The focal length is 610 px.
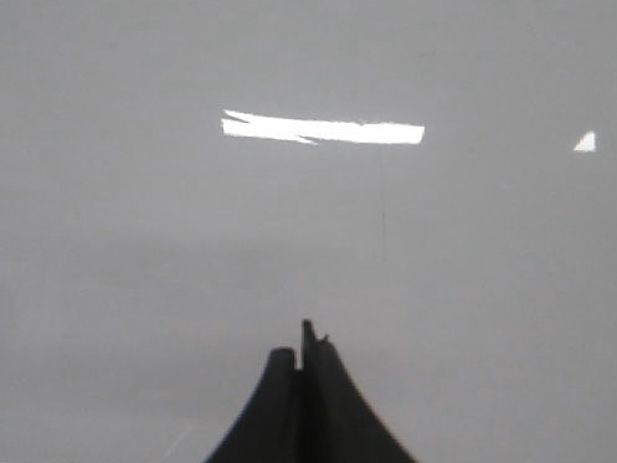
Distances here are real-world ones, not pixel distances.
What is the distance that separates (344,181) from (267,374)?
0.838 ft

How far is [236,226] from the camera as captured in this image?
0.348 meters

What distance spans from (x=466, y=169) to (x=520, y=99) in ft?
0.163

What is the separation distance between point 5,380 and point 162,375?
8.9cm

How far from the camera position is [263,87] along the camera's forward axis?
1.123ft

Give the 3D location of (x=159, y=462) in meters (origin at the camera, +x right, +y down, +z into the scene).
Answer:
(-0.088, 0.136, 0.363)

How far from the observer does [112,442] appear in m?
0.360

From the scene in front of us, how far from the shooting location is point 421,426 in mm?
370

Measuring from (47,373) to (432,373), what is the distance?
22.4cm

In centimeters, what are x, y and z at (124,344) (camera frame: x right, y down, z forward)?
(-10.6, 6.5, 35.1)

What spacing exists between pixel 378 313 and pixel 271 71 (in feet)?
0.498

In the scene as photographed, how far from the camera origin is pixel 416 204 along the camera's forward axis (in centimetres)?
35.4

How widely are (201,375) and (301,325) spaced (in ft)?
0.212

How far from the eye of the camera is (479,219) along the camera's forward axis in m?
0.357

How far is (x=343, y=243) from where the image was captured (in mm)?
353

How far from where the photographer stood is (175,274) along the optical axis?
1.145 feet

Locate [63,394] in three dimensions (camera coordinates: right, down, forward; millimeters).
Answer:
(-142, 94, 354)

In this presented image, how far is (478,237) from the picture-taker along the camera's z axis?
1.174ft
